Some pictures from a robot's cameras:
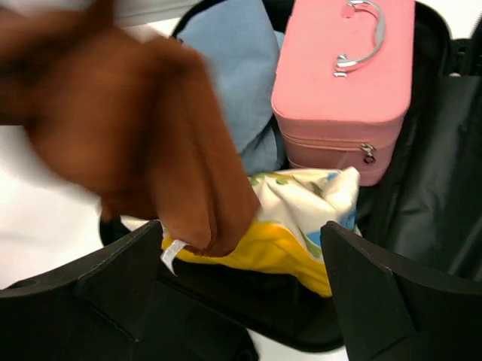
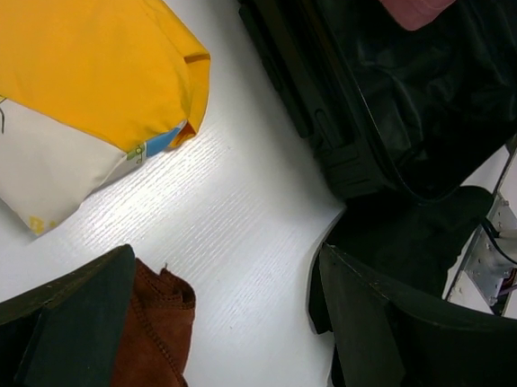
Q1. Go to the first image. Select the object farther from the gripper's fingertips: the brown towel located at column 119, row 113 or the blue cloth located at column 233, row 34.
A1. the blue cloth

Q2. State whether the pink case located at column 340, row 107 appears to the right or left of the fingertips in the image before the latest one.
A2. right

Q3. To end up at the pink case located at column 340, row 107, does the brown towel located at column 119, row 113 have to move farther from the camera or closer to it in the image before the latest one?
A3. farther

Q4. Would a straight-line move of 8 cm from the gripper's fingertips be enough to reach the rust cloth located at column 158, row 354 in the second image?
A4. no

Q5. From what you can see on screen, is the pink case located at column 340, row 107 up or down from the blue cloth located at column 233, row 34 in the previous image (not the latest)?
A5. down

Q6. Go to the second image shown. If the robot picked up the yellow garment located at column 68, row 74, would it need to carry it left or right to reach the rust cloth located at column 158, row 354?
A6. right

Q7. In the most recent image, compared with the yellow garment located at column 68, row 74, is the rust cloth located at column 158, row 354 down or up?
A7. down

